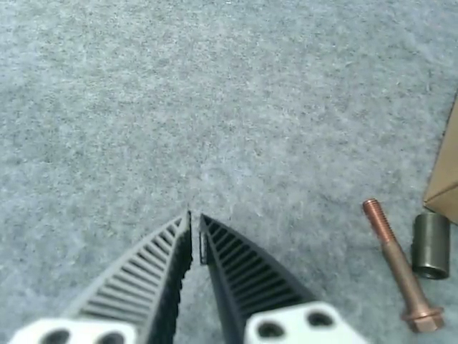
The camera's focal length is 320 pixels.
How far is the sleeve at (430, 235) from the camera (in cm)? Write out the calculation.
True size ≈ 3.6 cm
Edge pixels: (430, 278), (431, 212)
Size in the image = sqrt((431 - 430)^2 + (278 - 212)^2) = 66 px
Distance from the camera = focal length * true size / size in the image = 320 * 3.6 / 66 = 17.5 cm
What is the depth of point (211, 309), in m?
0.170
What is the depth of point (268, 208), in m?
0.194
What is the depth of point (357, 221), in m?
0.196
